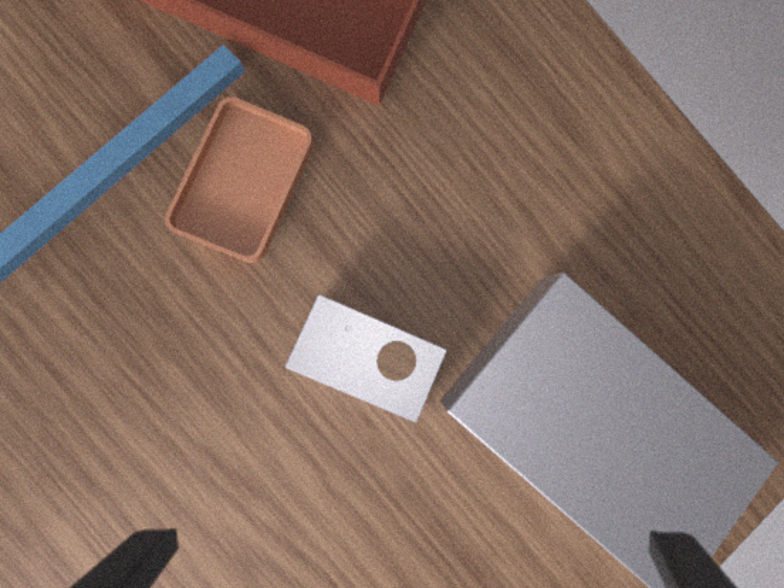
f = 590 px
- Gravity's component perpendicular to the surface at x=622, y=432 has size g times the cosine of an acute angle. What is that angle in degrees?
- 0°.
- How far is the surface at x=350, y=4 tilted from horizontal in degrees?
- 0°.
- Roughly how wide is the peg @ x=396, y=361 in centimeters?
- 2.3 cm.
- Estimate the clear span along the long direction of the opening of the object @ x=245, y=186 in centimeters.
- 8.6 cm.
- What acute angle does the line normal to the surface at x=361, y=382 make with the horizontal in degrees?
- 90°.
